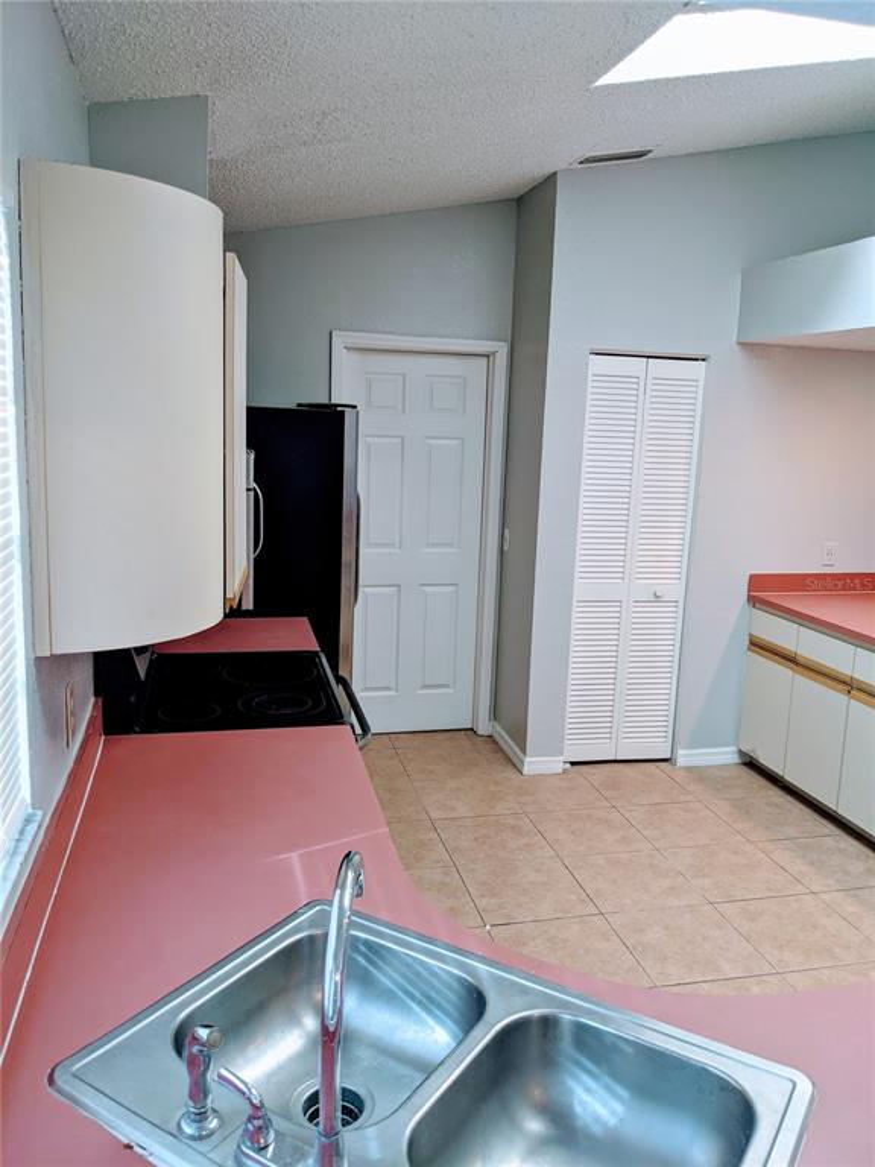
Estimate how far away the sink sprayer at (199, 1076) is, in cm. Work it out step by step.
Edges: (199, 1026), (198, 1140)
Physical size: about 13.2 cm
Apparent size = sqrt((199 - 198)^2 + (1140 - 1026)^2) = 114 px
Focal length: about 910 px
Distance from the camera = focal length * physical size / apparent size = 910 * 13.2 / 114 = 105.4 cm
